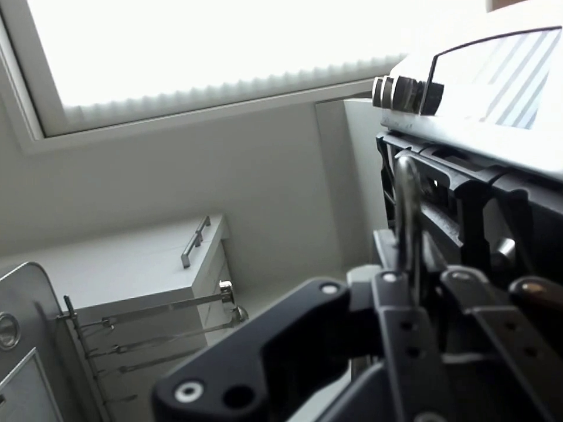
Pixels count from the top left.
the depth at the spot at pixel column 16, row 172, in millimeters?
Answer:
1609mm.
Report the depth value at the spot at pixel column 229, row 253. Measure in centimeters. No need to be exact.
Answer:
166cm.
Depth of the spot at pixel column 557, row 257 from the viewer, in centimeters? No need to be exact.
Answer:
32cm.
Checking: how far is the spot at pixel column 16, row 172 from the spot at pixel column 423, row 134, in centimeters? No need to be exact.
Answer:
151cm.
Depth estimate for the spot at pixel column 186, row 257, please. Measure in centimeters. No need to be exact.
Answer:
116cm.
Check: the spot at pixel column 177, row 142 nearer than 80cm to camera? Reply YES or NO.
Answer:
NO.
